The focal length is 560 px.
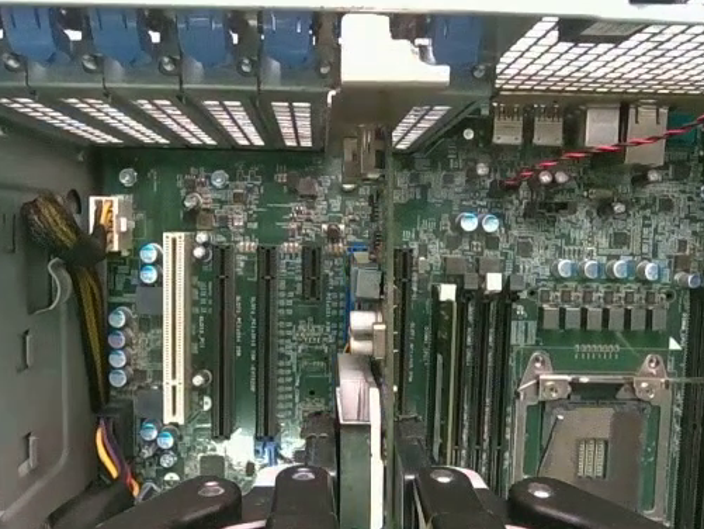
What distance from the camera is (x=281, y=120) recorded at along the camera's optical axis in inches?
7.35

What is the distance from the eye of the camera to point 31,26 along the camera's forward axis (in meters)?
0.127

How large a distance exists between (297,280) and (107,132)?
102 millimetres

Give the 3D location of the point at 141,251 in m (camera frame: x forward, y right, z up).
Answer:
(0.246, -0.095, 0.006)

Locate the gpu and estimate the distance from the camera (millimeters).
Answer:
[360, 481], 129 millimeters

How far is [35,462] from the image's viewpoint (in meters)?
0.201

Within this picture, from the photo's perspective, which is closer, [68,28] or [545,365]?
[68,28]

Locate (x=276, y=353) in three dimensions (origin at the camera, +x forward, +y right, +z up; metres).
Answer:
(0.256, -0.035, -0.042)

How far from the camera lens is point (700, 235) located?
0.882 ft

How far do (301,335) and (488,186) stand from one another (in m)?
0.112

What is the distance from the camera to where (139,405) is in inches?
9.91

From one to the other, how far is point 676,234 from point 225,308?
0.216 meters

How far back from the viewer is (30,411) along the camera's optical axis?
0.658 feet

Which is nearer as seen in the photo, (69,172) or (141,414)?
(69,172)

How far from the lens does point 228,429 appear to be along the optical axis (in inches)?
10.08

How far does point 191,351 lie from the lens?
254 mm

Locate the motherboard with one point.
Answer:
(304, 208)

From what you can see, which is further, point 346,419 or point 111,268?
point 111,268

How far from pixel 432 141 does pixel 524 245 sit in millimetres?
71
